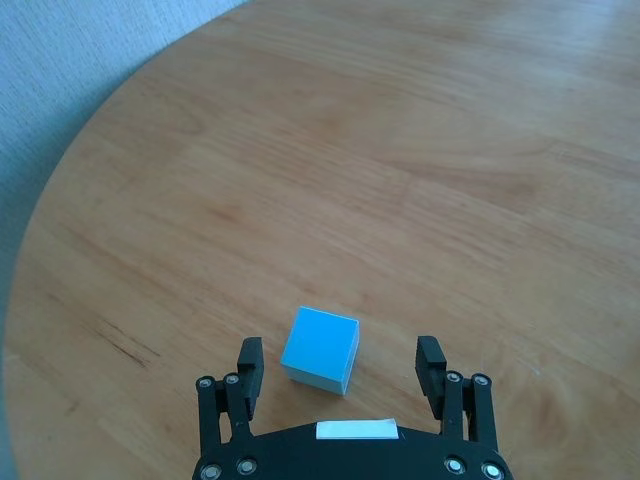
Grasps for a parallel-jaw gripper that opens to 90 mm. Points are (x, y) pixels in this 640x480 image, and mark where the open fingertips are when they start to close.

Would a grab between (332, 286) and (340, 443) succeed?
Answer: Yes

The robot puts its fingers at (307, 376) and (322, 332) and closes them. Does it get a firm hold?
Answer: No

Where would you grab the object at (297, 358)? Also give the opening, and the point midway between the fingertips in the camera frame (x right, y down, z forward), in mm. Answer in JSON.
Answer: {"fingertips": [[276, 342], [373, 370]], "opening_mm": 53, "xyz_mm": [4, 58, 203]}

